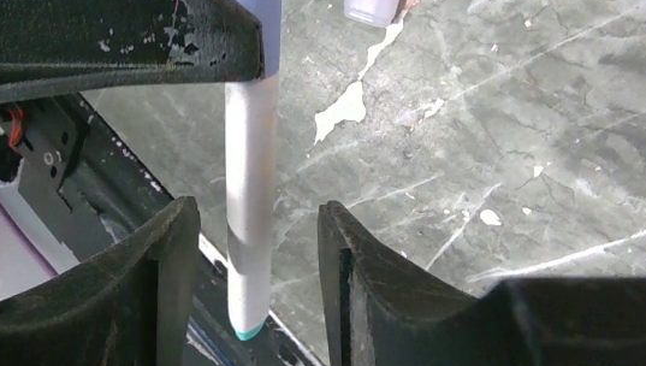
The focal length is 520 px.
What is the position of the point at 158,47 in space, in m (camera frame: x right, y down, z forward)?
(-0.033, -0.027, 0.100)

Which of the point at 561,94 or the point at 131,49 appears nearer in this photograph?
the point at 131,49

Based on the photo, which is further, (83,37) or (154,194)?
(154,194)

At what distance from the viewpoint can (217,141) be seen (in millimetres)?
299

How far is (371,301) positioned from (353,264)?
2.0 centimetres

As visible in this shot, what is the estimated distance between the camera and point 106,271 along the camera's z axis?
0.09 meters

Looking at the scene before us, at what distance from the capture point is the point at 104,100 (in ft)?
1.11

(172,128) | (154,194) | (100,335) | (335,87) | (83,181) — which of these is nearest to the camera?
(100,335)

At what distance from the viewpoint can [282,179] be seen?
0.930 ft

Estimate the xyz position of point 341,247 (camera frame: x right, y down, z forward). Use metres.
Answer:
(0.003, 0.012, 0.102)

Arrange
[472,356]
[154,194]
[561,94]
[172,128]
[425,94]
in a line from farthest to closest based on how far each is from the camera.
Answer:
[154,194] > [172,128] > [425,94] > [561,94] > [472,356]

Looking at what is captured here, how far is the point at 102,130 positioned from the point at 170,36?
0.909ft

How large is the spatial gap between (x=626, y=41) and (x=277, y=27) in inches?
5.70

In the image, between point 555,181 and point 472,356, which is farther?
point 555,181

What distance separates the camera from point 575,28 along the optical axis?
196 mm

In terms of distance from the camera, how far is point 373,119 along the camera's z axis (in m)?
0.25

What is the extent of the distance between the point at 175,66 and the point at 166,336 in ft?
0.17

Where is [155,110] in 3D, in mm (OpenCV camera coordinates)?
(-105, -46, 317)

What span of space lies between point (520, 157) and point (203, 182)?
0.18 m

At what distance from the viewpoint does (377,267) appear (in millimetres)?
92

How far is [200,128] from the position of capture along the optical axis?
302 mm

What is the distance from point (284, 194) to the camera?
0.28 metres

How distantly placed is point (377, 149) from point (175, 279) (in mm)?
156
